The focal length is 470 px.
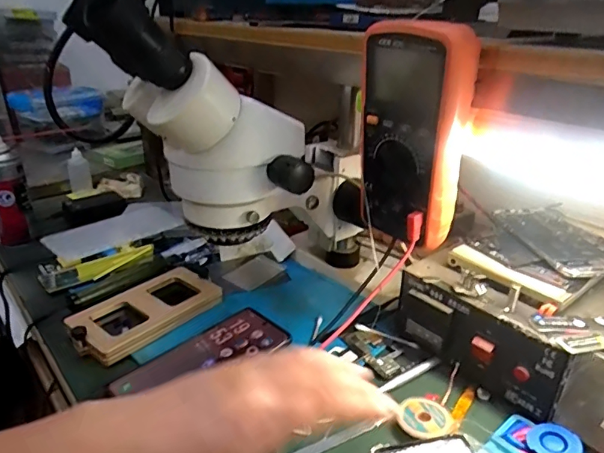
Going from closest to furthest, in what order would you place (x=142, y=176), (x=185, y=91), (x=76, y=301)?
(x=185, y=91)
(x=76, y=301)
(x=142, y=176)

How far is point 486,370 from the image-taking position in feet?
1.40

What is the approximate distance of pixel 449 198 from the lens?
0.40 metres

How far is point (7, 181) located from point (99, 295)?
0.24 m

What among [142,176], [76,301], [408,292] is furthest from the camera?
[142,176]

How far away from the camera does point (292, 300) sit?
58.7 cm

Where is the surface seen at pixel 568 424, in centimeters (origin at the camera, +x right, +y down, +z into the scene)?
(22.2, 16.5, 39.5)

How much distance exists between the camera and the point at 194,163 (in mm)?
414

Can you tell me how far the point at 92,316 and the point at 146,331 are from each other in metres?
0.07

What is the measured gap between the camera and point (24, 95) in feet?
3.11

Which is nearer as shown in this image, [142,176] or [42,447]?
[42,447]

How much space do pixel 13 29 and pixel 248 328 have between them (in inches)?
33.49

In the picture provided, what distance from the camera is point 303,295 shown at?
0.59 meters

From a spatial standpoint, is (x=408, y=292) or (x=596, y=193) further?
(x=596, y=193)

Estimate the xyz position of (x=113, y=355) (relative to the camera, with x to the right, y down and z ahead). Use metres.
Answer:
(-0.186, 0.128, 0.469)

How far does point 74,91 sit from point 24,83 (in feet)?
0.80

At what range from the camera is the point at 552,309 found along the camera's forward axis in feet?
1.32

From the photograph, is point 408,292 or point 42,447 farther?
point 408,292

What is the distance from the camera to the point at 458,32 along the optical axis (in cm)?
32.8

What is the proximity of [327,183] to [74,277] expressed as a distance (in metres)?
0.34

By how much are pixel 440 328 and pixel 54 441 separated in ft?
1.07

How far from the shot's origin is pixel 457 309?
436mm

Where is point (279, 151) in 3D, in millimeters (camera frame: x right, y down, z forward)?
(-20, -69, 433)
